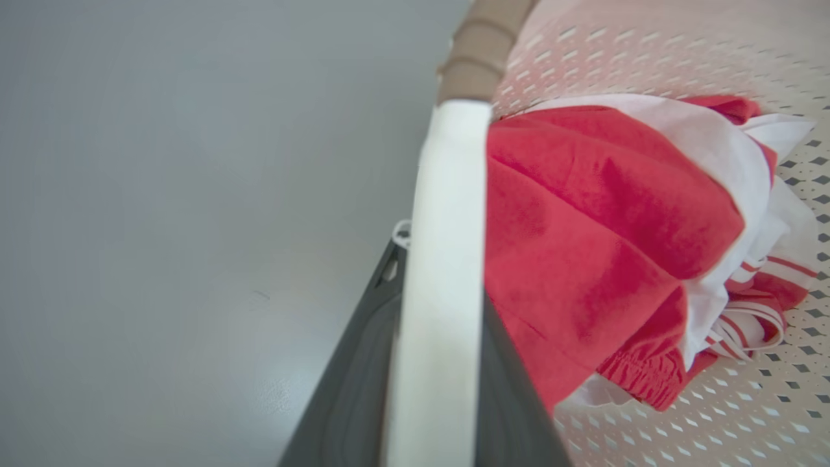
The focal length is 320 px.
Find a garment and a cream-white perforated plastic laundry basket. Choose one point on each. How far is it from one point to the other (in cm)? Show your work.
Garment: at (626, 211), depth ≈ 12.7 cm
Cream-white perforated plastic laundry basket: at (661, 47), depth ≈ 12.1 cm
Difference in the image plane ≈ 6.7 cm
Depth difference = 12.7 - 12.1 = 0.6 cm
Straight-line distance = √(difference in the image plane² + depth difference²) = √(6.7² + 0.6²) = 6.7 cm
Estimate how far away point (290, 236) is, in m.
0.18
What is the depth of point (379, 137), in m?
0.18
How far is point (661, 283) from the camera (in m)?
0.11
